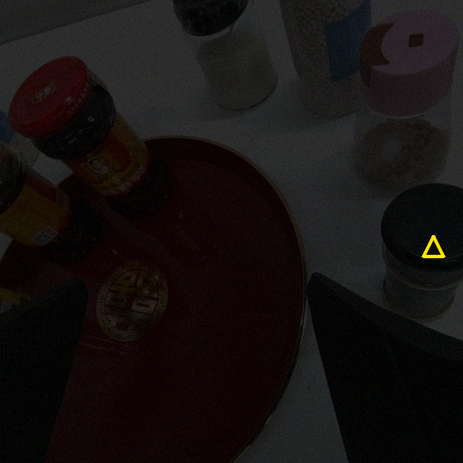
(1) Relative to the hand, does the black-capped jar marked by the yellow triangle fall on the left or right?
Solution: Right
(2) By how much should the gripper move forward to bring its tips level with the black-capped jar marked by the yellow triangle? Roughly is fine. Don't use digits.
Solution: Fourteen millimetres
